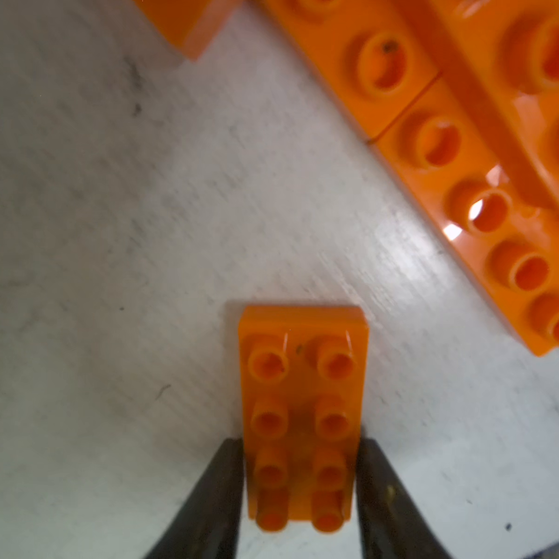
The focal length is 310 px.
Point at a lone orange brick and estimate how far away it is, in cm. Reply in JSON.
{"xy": [302, 378], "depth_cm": 7.8}
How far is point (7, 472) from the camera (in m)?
0.100
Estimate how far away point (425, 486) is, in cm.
10.2
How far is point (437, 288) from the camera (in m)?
0.079
